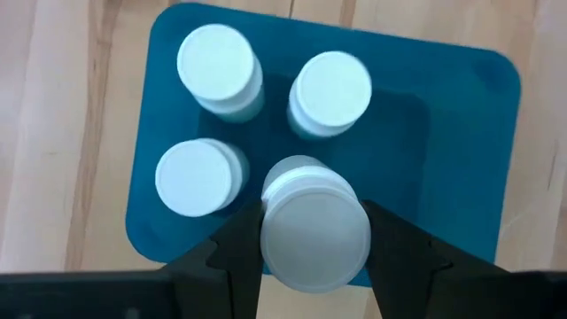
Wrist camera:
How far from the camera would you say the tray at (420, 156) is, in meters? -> 0.209
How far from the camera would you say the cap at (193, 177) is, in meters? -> 0.133
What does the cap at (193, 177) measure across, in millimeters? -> 35
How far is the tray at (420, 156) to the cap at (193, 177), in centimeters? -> 16.1
